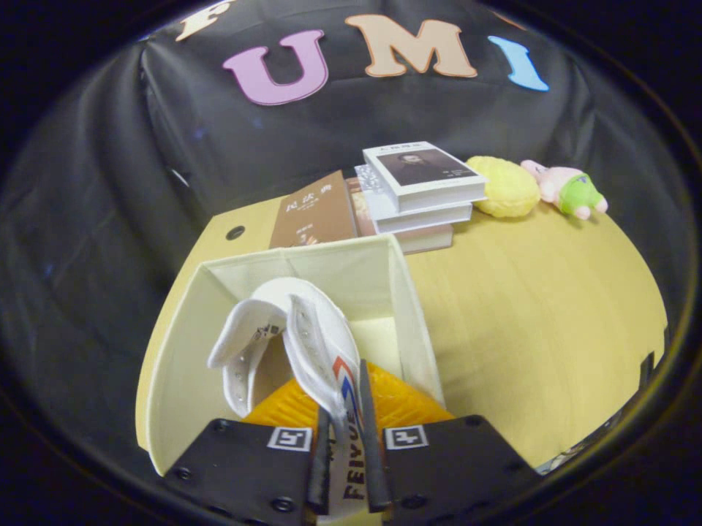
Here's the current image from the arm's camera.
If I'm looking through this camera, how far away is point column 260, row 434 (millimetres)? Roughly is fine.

58mm

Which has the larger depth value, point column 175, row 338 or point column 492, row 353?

point column 492, row 353

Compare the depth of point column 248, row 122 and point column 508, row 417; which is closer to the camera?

point column 508, row 417

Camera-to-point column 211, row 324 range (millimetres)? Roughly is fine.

221mm

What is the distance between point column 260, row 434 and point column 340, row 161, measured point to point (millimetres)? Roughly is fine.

830mm

